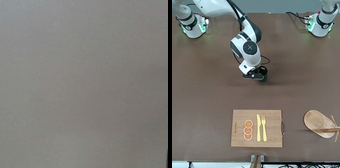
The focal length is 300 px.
Input: What's the distance from my viewpoint to the spot at column 155, row 40? [millimeters]
Output: 598 mm
Input: Tell me the distance between the camera and the spot at column 82, row 44. [millimeters]
Output: 615 mm
Input: How far is the spot at column 122, row 127 from me, looking through this camera? [millimeters]
Output: 658 mm
Input: What's the z-distance of the spot at column 47, row 124 from the camera? [millimeters]
Output: 673 mm
Input: Could you work out the distance between the spot at column 47, row 124 and the spot at column 155, row 40? [millimeters]
Output: 292 mm
